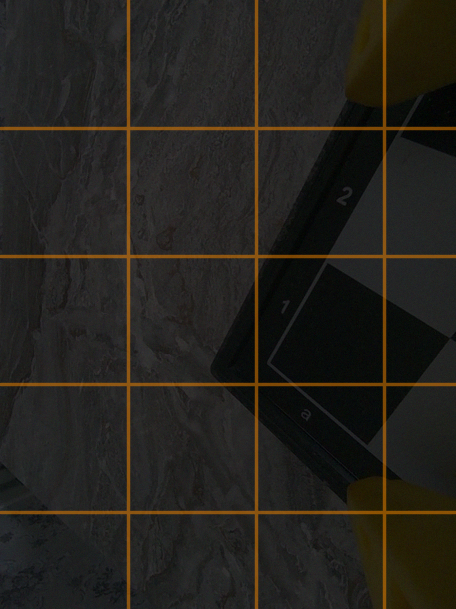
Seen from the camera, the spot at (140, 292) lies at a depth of 23.5 cm.
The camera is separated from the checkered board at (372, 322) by 10.9 cm.
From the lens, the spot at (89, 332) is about 27.1 cm away.
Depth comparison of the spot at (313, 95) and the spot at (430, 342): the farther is the spot at (313, 95).
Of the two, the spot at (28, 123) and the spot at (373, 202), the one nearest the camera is the spot at (373, 202).
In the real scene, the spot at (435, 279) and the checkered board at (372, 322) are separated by 2.1 cm, point to point.
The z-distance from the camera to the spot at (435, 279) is 9.8 cm.
